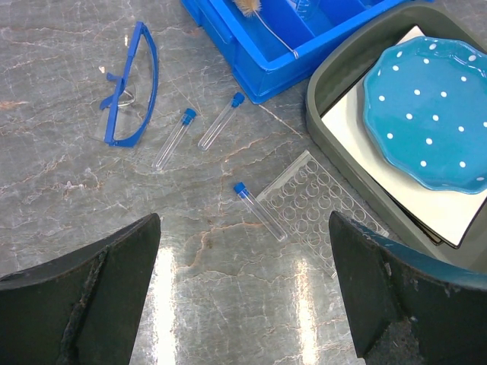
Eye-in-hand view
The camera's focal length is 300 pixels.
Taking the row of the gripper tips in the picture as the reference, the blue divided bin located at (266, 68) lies above it.
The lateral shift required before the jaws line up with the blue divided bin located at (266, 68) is 2.1 cm right.
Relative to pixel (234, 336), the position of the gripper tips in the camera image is higher.
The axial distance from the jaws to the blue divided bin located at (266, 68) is 20.0 cm.
